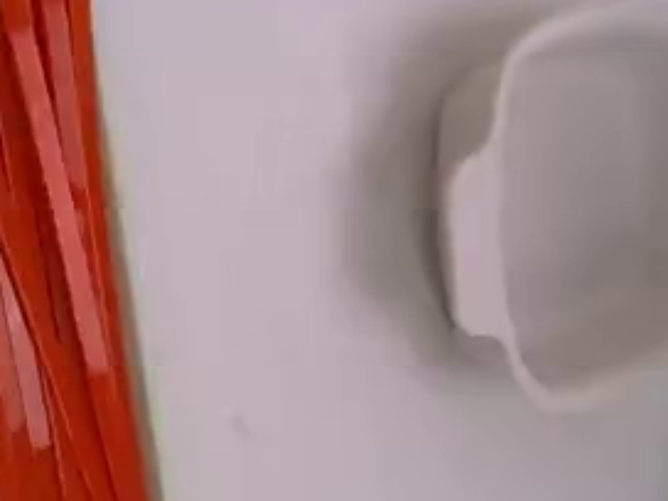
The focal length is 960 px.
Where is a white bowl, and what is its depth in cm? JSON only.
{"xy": [590, 146], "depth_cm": 42.4}
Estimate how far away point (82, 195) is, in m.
0.24
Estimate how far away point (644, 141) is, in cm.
44.8
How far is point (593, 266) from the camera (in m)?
0.43
